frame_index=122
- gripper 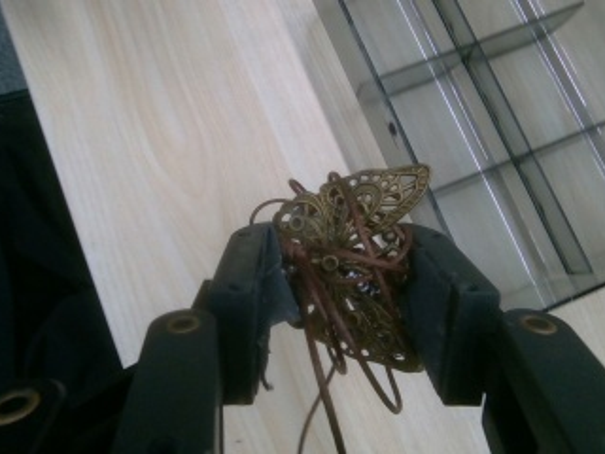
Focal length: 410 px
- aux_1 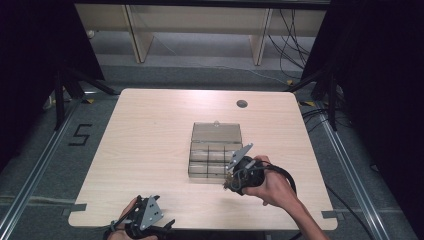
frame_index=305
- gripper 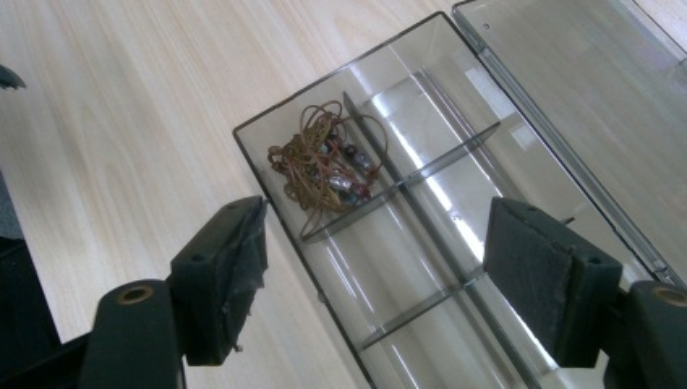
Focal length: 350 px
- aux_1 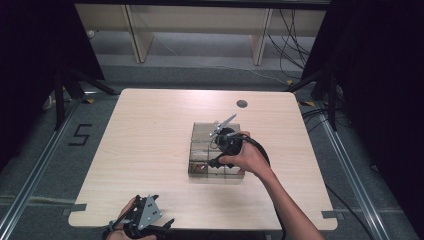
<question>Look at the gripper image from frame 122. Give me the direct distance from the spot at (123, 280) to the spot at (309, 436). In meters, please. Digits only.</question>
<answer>0.115</answer>
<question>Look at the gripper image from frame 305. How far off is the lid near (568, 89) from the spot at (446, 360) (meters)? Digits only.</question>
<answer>0.169</answer>
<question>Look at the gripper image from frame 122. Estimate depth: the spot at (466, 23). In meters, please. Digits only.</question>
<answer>0.222</answer>
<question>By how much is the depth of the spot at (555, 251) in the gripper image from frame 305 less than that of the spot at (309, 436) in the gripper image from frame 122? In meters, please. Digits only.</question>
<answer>0.119</answer>
